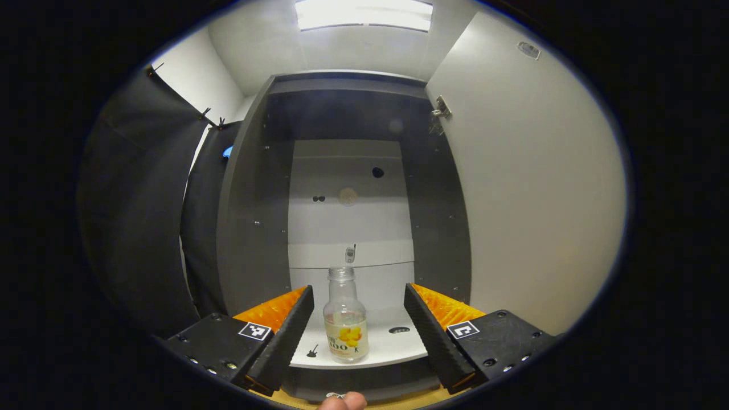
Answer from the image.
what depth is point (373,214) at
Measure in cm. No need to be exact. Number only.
49
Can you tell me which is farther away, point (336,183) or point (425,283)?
point (336,183)
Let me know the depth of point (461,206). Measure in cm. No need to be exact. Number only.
27
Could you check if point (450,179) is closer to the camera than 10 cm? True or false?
False
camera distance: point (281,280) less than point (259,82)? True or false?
True
